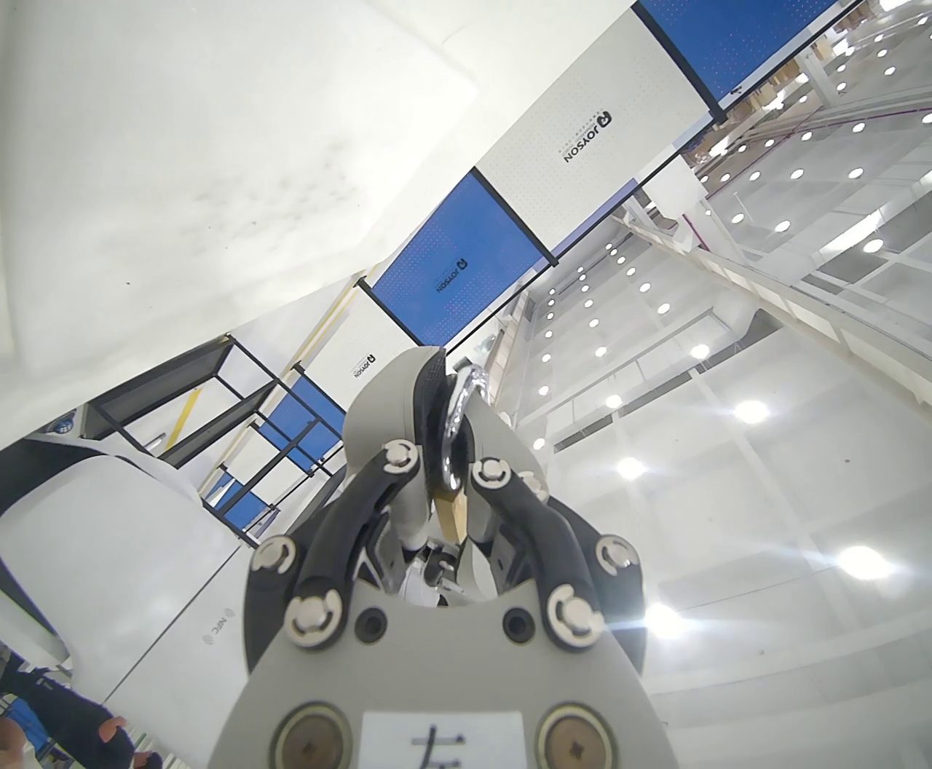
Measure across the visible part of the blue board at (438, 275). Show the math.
True span ≈ 146.8 cm
Endpoints: (396, 314), (508, 213)
Span in the image = √((508 − 396)² + (314 − 213)²) = 151 px
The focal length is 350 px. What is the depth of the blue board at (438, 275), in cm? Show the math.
Distance from the camera = focal length × true span ÷ span in the image = 350 × 146.8 ÷ 151 = 340.3 cm
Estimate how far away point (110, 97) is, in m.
0.09
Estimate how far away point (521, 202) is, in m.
2.87
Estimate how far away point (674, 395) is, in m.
9.10
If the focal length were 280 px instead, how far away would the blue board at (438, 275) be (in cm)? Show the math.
Distance from the camera = focal length × true span ÷ span in the image = 280 × 146.8 ÷ 151 = 272.2 cm
